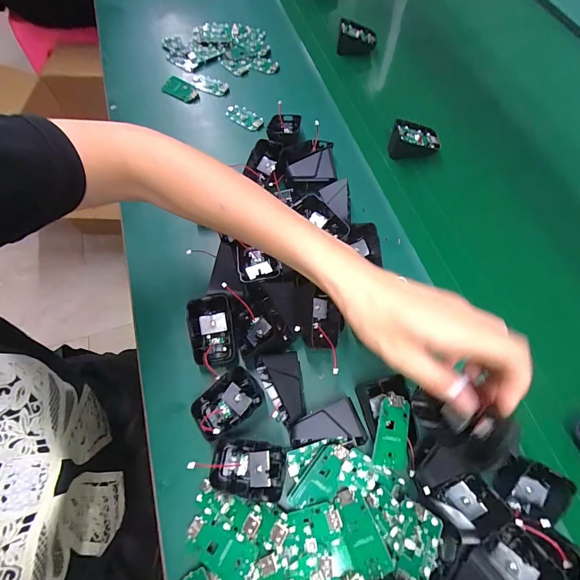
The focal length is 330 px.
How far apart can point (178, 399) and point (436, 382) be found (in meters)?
0.254

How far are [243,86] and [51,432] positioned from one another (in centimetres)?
53.7

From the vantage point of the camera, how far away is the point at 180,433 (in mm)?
328

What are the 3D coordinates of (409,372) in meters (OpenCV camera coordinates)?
(0.080, 0.056, 0.220)

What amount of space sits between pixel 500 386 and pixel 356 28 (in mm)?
642

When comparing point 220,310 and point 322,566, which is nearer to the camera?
point 322,566

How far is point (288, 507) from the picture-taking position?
289 millimetres

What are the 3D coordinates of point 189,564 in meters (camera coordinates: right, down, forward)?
(-0.085, 0.233, 0.276)

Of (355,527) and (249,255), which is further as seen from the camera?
(249,255)

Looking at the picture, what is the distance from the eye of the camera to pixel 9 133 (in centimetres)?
20.0

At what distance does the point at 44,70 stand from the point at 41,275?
72.6 centimetres

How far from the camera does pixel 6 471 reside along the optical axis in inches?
8.11

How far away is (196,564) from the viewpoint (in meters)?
0.275

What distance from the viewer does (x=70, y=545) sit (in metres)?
0.237

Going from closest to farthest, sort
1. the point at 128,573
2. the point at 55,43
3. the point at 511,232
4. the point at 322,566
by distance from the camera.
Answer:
the point at 322,566 → the point at 128,573 → the point at 55,43 → the point at 511,232

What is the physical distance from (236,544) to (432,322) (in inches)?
9.69

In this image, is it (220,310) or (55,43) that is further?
(55,43)

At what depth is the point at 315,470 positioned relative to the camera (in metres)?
0.297

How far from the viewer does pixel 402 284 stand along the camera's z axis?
22.8 centimetres

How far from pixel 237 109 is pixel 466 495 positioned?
0.561 m

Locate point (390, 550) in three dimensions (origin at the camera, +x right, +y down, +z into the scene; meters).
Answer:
(0.083, 0.217, 0.271)

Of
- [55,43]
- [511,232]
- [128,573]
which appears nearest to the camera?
[128,573]

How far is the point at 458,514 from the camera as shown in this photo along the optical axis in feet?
0.892
